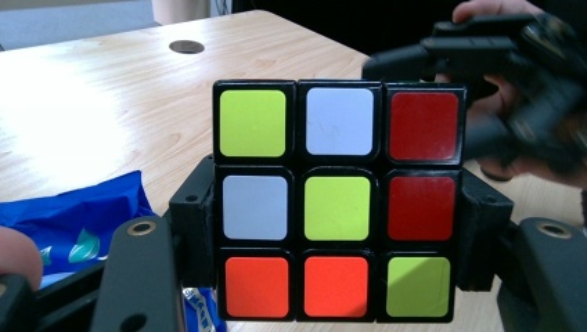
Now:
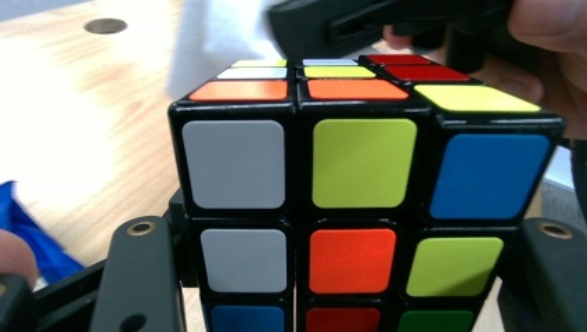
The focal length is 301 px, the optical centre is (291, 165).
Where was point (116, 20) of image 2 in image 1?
[194, 42]
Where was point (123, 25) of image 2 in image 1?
[201, 47]
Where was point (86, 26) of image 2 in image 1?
[170, 45]
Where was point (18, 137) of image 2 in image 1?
[119, 134]
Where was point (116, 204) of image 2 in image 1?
hidden
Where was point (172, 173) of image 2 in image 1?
hidden
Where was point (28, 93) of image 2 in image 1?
[125, 98]
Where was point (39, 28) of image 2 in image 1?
[132, 43]
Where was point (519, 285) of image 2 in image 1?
on the gripper
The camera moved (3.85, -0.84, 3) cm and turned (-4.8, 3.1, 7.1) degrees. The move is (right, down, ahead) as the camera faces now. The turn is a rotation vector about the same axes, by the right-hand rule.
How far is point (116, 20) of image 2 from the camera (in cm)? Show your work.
In image 1: (194, 42)
Lens distortion: small
Without the rotation = (194, 42) rotated by (4.8, -3.1, -7.1) degrees = (155, 24)
Parallax in x = 155 - 116 = 39 px
Pixels from centre = 155 - 291 = -136 px
Depth = (focal length * move right - pixels from centre * move ahead) / parallax = (301 * 3.85 - (-136) * 3) / 39 = (1158.85 - (-408)) / 39 = 1566.85 / 39 = 40.2 cm
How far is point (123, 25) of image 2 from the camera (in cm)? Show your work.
In image 1: (201, 47)
Lens distortion: small
Without the rotation = (201, 47) rotated by (4.8, -3.1, -7.1) degrees = (163, 28)
Parallax in x = 163 - 123 = 40 px
Pixels from centre = 163 - 291 = -128 px
Depth = (focal length * move right - pixels from centre * move ahead) / parallax = (301 * 3.85 - (-128) * 3) / 40 = (1158.85 - (-384)) / 40 = 1542.85 / 40 = 38.6 cm
